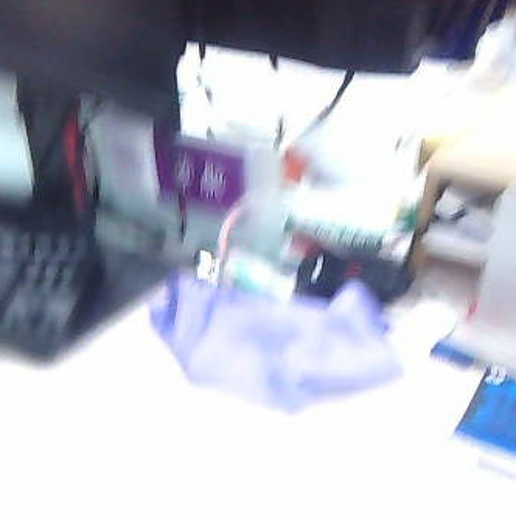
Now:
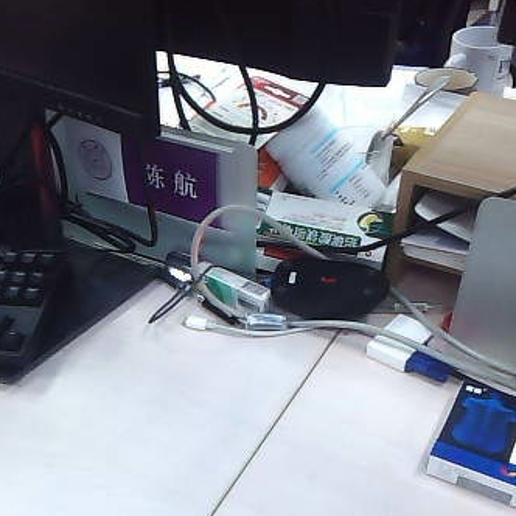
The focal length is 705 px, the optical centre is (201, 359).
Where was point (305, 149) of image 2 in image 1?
[331, 145]
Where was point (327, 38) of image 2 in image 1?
[353, 35]
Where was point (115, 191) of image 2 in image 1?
[145, 189]
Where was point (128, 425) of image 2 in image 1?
[155, 407]
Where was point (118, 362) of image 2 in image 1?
[147, 349]
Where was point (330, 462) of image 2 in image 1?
[350, 445]
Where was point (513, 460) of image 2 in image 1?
out of view
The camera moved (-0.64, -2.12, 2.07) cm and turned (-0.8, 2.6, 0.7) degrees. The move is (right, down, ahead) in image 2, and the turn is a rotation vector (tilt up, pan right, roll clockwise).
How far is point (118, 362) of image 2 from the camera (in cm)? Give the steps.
Same point in image 1: (147, 349)
Lens distortion: small
Corrected for the turn = (147, 349) rotated by (0.8, -2.6, -0.7) degrees = (114, 340)
Shift in y = 340 - 362 = -22 px
Pixels from centre = 340 - 359 = -19 px
Depth = (focal length * move down - pixels from centre * move ahead) / shift = (705 * (-2.12) - (-19) * 2.07) / (-22) = (-1494.6 - (-39.33)) / (-22) = -1455.27 / (-22) = 66.1 cm
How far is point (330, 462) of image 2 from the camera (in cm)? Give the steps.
Same point in image 1: (350, 445)
Lens distortion: small
Corrected for the turn = (350, 445) rotated by (0.8, -2.6, -0.7) degrees = (318, 433)
Shift in y = 433 - 462 = -29 px
Pixels from centre = 433 - 359 = 74 px
Depth = (focal length * move down - pixels from centre * move ahead) / shift = (705 * (-2.12) - 74 * 2.07) / (-29) = (-1494.6 - 153.18) / (-29) = -1647.78 / (-29) = 56.8 cm
